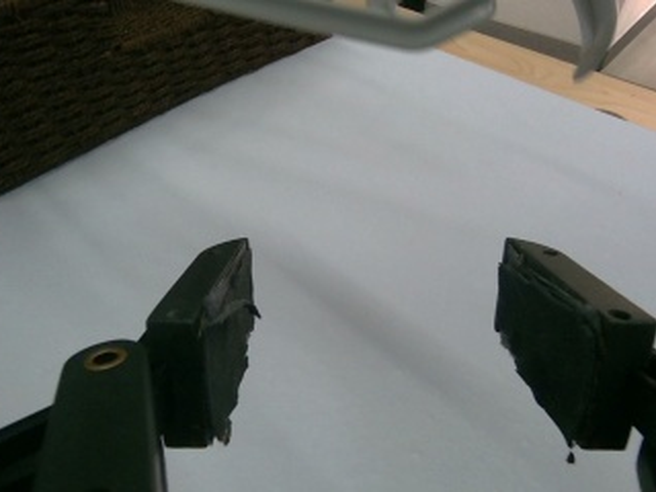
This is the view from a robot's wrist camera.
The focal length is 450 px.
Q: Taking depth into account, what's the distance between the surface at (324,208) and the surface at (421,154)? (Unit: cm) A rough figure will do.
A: 10
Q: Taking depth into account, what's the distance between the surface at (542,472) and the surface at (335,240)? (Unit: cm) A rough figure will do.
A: 18
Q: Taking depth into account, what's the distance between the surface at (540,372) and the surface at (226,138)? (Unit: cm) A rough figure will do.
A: 34
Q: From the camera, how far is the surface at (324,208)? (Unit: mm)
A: 323
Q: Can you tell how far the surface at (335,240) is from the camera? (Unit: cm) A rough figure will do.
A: 30
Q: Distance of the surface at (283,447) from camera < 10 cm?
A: no
